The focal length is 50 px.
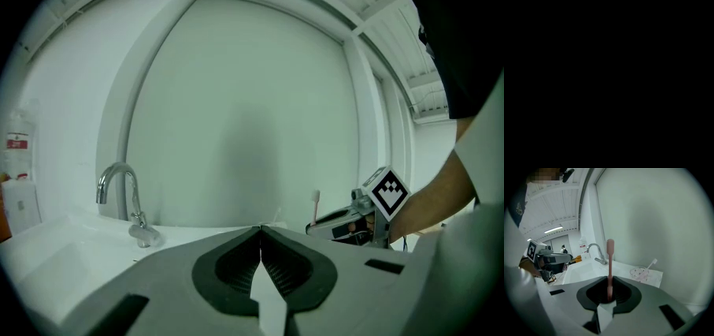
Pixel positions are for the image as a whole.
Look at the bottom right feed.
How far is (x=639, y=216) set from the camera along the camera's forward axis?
0.947 ft

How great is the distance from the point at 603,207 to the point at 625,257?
0.777 meters

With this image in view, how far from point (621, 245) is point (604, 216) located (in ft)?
1.680

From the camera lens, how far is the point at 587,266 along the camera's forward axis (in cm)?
62.6

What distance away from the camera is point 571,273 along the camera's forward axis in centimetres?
47.5

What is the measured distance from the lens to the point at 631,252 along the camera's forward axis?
443 millimetres

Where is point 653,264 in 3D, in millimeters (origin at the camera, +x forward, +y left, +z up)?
(296, -336, -105)

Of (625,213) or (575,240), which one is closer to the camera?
(625,213)

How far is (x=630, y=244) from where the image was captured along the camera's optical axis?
432 millimetres

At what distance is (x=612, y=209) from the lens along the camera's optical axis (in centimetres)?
48.6

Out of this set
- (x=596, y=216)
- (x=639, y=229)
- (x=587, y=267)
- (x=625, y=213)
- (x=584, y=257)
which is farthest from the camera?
(x=584, y=257)

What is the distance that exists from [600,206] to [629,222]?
2.215ft

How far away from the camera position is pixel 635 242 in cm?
38.5

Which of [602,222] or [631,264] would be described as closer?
[631,264]

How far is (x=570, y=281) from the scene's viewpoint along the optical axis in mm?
352

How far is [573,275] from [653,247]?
0.779 metres

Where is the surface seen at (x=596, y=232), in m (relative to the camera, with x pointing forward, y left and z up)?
(0.726, 0.204, 0.295)
